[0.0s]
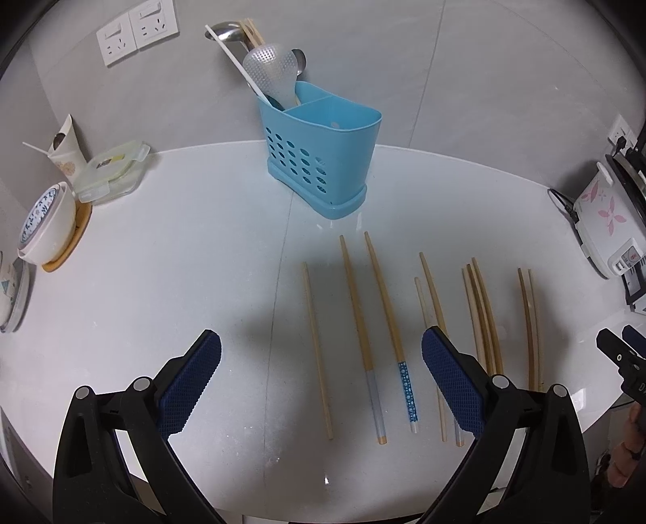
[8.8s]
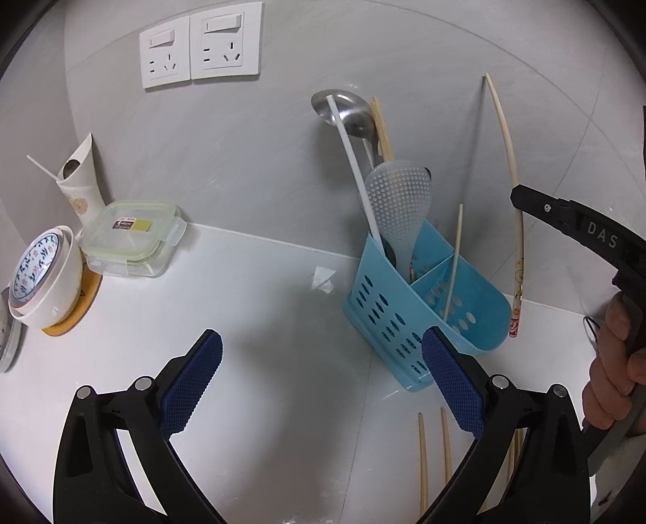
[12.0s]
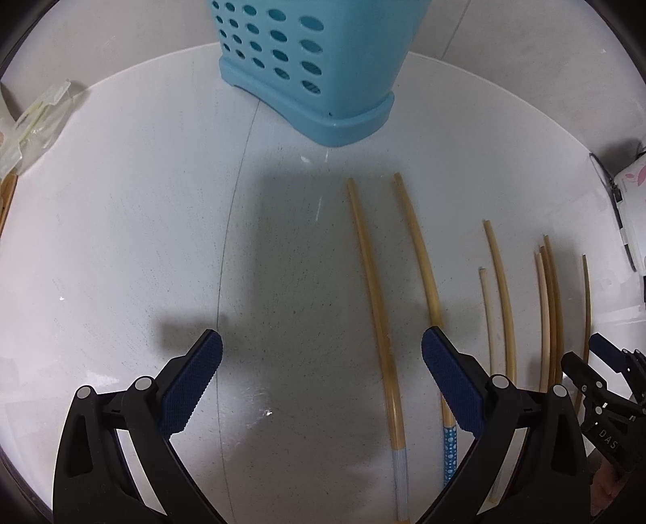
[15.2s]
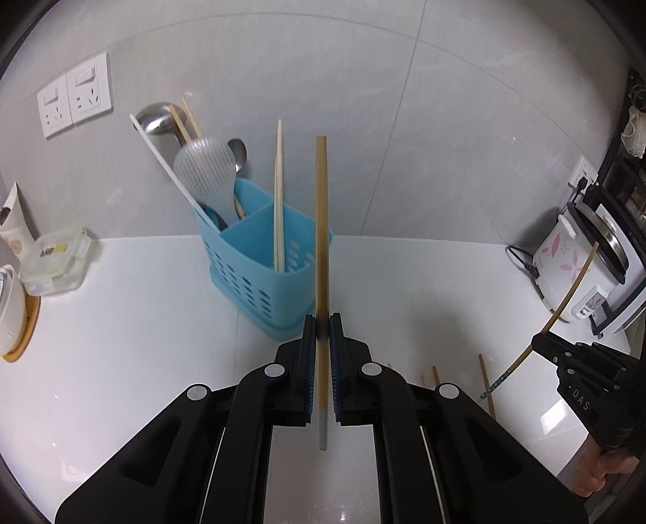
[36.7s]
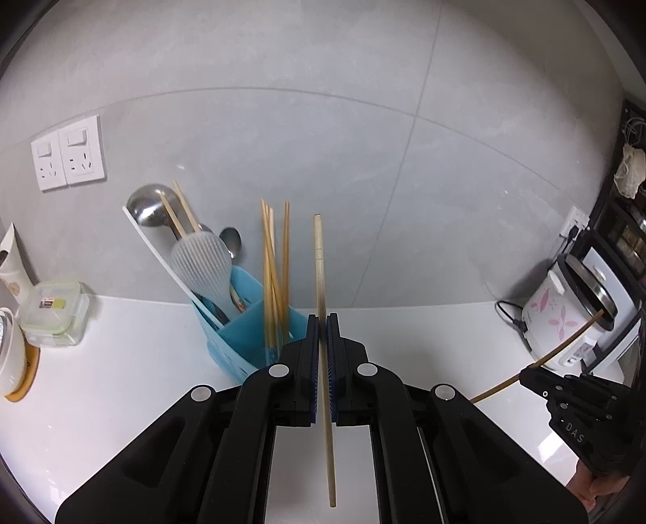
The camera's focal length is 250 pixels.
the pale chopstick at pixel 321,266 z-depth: 143 millimeters
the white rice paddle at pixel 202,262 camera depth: 244 millimeters
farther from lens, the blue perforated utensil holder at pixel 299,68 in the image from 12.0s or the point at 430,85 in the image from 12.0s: the point at 430,85 in the image from 12.0s
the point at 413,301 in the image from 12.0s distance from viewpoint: 134 millimeters
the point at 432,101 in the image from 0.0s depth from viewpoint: 318 millimeters
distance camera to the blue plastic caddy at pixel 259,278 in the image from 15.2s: 222 millimeters
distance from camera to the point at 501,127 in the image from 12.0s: 186 millimeters
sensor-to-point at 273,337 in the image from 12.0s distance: 124 millimeters
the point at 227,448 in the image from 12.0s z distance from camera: 105 millimeters
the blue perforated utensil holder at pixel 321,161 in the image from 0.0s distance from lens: 257 millimeters
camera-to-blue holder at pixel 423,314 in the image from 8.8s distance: 189 millimeters
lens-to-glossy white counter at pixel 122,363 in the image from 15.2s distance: 230 millimeters
